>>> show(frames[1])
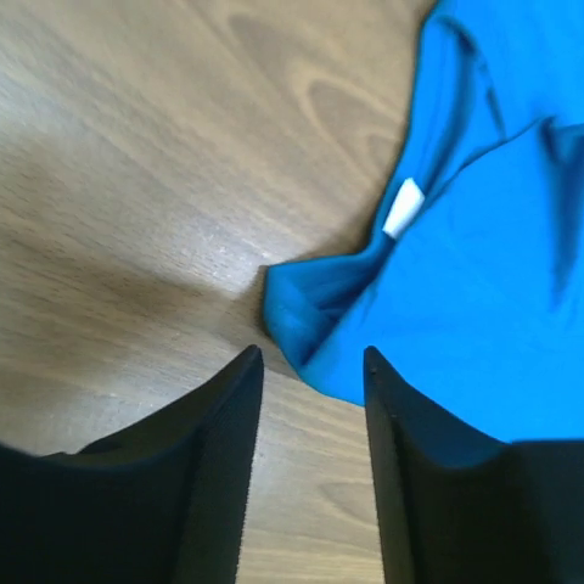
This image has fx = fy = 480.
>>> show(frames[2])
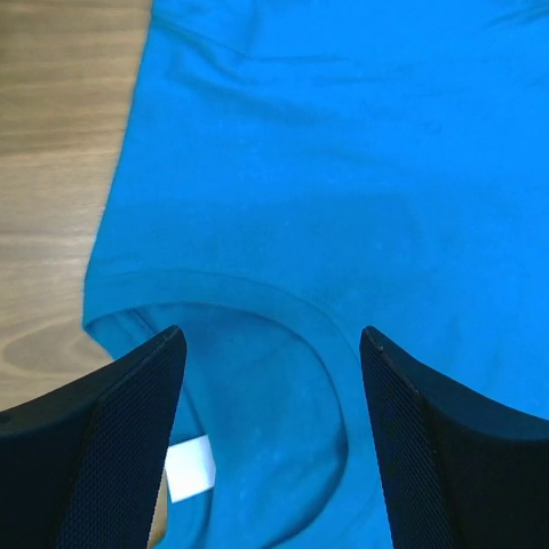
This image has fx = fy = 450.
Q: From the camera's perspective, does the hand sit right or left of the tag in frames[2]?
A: right
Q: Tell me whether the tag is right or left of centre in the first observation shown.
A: right
